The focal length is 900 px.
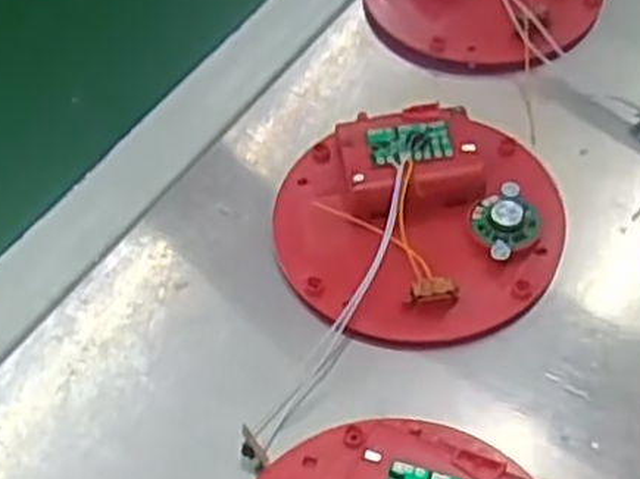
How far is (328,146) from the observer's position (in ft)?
1.36

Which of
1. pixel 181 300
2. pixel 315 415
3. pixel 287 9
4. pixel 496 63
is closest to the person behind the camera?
pixel 315 415

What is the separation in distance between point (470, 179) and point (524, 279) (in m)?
0.05

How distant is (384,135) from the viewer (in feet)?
1.31

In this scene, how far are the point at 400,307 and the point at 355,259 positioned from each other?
0.03 meters

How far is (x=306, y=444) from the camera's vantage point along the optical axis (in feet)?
1.09

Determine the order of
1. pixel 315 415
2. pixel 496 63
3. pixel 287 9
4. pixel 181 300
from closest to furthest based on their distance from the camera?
pixel 315 415 → pixel 181 300 → pixel 496 63 → pixel 287 9

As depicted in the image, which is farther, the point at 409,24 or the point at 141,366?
the point at 409,24

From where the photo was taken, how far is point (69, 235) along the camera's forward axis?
1.341ft

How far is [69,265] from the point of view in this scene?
40.0 centimetres

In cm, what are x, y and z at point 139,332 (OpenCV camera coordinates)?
(-7.6, 4.0, 37.5)

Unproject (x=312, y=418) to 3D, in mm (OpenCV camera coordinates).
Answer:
(-3, 70, 346)

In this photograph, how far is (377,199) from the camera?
391 mm

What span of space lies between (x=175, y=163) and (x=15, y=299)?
9.8cm

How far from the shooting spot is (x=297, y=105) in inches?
17.64

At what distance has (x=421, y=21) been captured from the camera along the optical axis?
0.48 meters

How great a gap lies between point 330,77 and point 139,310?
0.16 m

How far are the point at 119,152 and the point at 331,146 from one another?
105 mm

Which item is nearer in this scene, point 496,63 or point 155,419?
point 155,419

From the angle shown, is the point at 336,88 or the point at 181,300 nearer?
the point at 181,300

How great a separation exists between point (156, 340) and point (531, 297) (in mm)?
156

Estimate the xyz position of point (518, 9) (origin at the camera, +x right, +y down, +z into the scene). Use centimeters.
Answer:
(9.7, -11.1, 45.0)

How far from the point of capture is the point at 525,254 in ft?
1.24
